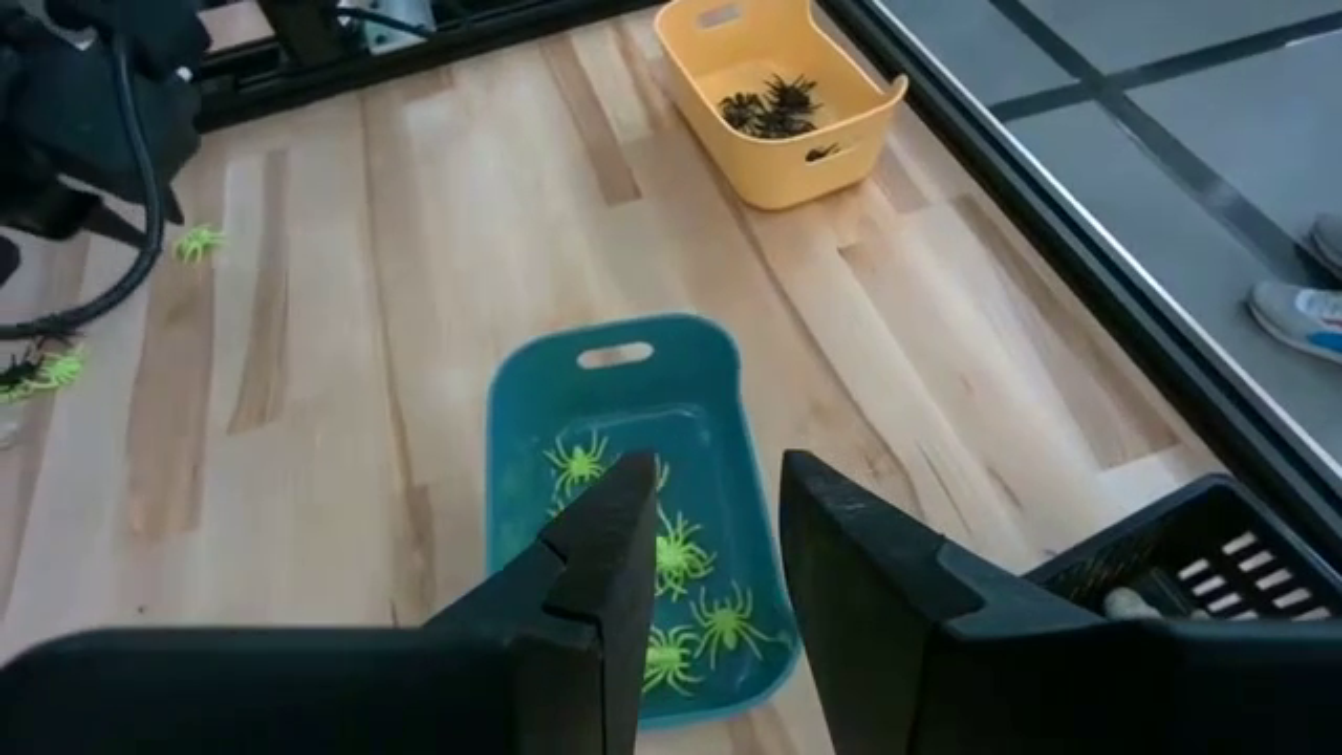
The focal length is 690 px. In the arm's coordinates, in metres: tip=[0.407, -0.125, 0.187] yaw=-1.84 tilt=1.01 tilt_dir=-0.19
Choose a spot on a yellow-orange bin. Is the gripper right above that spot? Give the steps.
Yellow-orange bin: at (781, 95)
Where the gripper would land: (750, 689)
Error right in the image ≈ 0.045 m
Error up in the image ≈ 0.361 m
Image right, in the arm's axes = (cos(yaw), sin(yaw)) = (cos(-1.84), sin(-1.84)) = (-0.266, -0.964)
Image up, in the arm's axes = (-sin(yaw), cos(yaw)) = (0.964, -0.266)
Move = error right × image right + error up × image up = 0.045 × (-0.266, -0.964) + 0.361 × (0.964, -0.266) = (0.336, -0.139) m
Goal = tip + move = (0.407, -0.125) + (0.336, -0.139) = (0.743, -0.264) m
Distance to move = √(0.336² + (-0.139)²) = 0.364 m
Lined up (within 0.02 m)? 0.364 ≥ 0.02, so no
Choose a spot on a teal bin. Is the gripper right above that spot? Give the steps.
Teal bin: at (537, 416)
Where the gripper would land: (750, 689)
Error right in the image ≈ -0.087 m
Error up in the image ≈ 0.118 m
Image right, in the arm's axes = (cos(yaw), sin(yaw)) = (cos(-1.84), sin(-1.84)) = (-0.266, -0.964)
Image up, in the arm's axes = (-sin(yaw), cos(yaw)) = (0.964, -0.266)
Move = error right × image right + error up × image up = -0.087 × (-0.266, -0.964) + 0.118 × (0.964, -0.266) = (0.137, 0.052) m
Goal = tip + move = (0.407, -0.125) + (0.137, 0.052) = (0.544, -0.073) m
Distance to move = √(0.137² + 0.052²) = 0.147 m
Lined up (within 0.02 m)? 0.147 ≥ 0.02, so no
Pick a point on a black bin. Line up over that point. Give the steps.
Black bin: at (1185, 577)
Where the gripper would land: (750, 689)
Error right in the image ≈ 0.167 m
Error up in the image ≈ 0.042 m
Image right, in the arm's axes = (cos(yaw), sin(yaw)) = (cos(-1.84), sin(-1.84)) = (-0.266, -0.964)
Image up, in the arm's axes = (-sin(yaw), cos(yaw)) = (0.964, -0.266)
Move = error right × image right + error up × image up = 0.167 × (-0.266, -0.964) + 0.042 × (0.964, -0.266) = (-0.004, -0.172) m
Goal = tip + move = (0.407, -0.125) + (-0.004, -0.172) = (0.403, -0.297) m
Distance to move = √((-0.004)² + (-0.172)²) = 0.172 m
Lined up before moving (within 0.02 m)? 0.172 ≥ 0.02, so no
